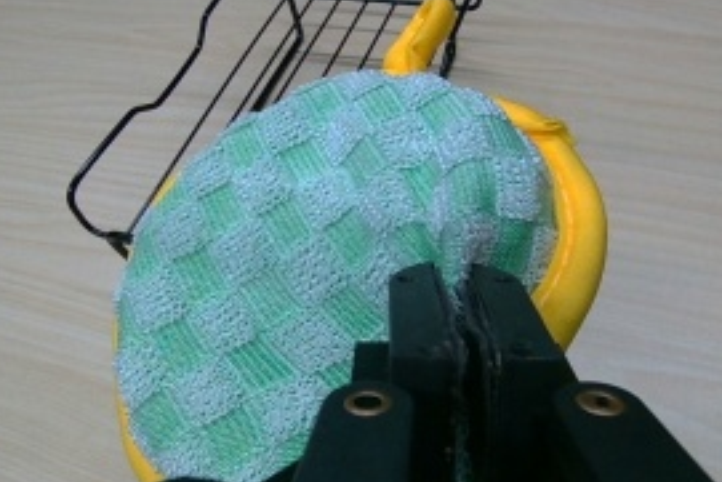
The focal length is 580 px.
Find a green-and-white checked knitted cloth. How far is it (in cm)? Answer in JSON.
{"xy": [382, 177], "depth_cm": 12.5}
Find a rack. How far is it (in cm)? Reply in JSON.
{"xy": [323, 33], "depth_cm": 38.7}
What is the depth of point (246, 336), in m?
0.114
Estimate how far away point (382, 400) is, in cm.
7.3
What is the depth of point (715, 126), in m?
0.303
